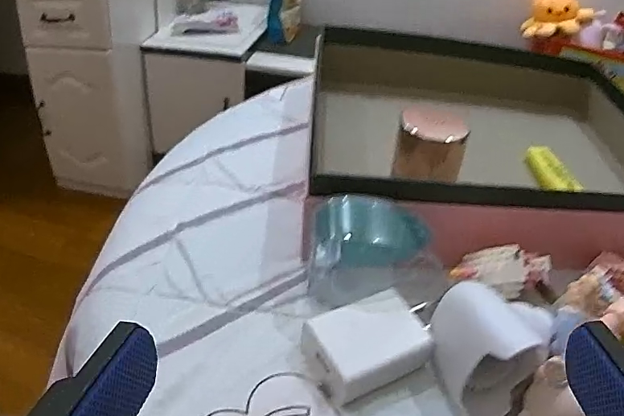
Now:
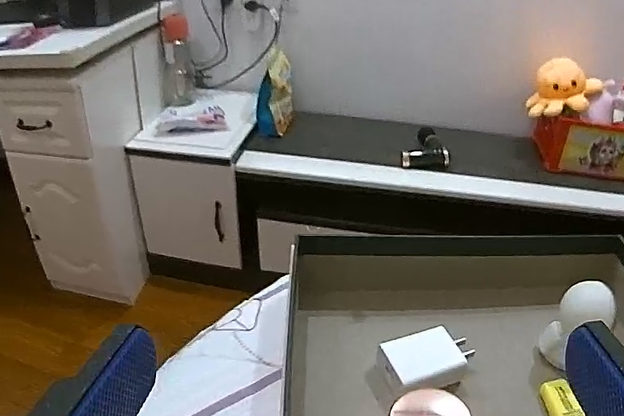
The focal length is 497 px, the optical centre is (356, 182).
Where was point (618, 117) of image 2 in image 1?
[608, 45]
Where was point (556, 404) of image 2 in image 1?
[539, 161]
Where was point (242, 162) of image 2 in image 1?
[252, 61]
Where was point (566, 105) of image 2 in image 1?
[559, 27]
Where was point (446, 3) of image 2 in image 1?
out of view
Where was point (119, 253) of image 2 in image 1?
[127, 148]
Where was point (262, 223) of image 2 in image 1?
hidden
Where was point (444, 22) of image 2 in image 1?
out of view
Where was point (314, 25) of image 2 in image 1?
out of view
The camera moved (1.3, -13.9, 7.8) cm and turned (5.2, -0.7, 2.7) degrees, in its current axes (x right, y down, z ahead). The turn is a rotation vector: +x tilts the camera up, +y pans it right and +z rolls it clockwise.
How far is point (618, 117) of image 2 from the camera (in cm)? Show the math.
Same point in image 1: (608, 45)
Lens distortion: too large to triangulate
Estimated depth ≈ 125.2 cm
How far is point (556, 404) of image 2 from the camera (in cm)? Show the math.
Same point in image 1: (539, 161)
Lens distortion: too large to triangulate
Estimated depth ≈ 28.9 cm
